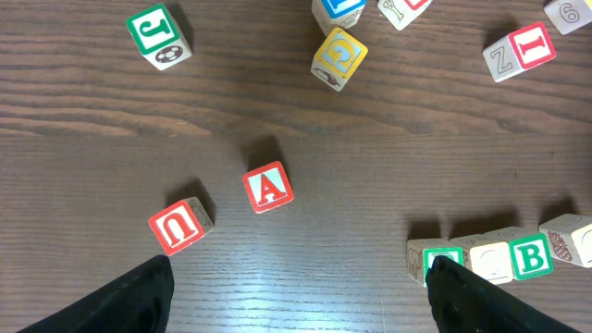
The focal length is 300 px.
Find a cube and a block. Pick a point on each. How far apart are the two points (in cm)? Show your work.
Cube: at (523, 50), depth ≈ 22.5 cm
Block: at (165, 50), depth ≈ 22.0 cm
Offset in the image plane ≈ 26.8 cm
Depth offset = 22.5 - 22.0 = 0.5 cm
Total distance = √(offset in the image plane² + depth offset²) = √(26.8² + 0.5²) = 26.8 cm
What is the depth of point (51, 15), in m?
0.243
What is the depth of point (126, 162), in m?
0.241
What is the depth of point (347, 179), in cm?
24.8
